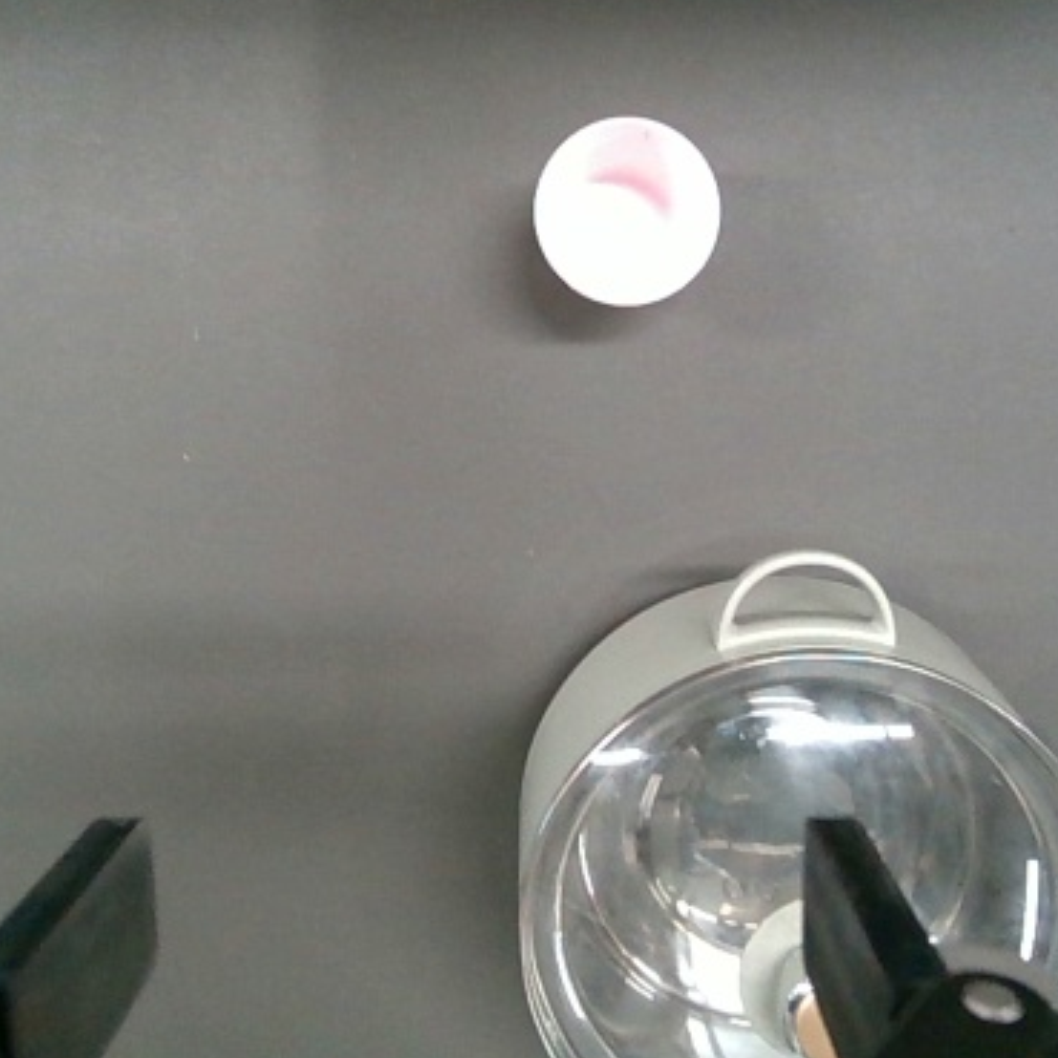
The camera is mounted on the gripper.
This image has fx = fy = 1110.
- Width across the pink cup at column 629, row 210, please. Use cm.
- The pink cup at column 629, row 210 is roughly 8.5 centimeters across.
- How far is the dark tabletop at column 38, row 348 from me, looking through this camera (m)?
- From the lens, the dark tabletop at column 38, row 348 is about 0.560 meters away.
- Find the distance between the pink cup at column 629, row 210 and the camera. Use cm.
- Measured from the camera, the pink cup at column 629, row 210 is 53.8 centimeters away.
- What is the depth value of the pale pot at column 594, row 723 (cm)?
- The pale pot at column 594, row 723 is at a depth of 47.0 centimeters.
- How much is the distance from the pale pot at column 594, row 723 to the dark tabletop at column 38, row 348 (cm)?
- distance from the pale pot at column 594, row 723 to the dark tabletop at column 38, row 348 is roughly 33.6 centimeters
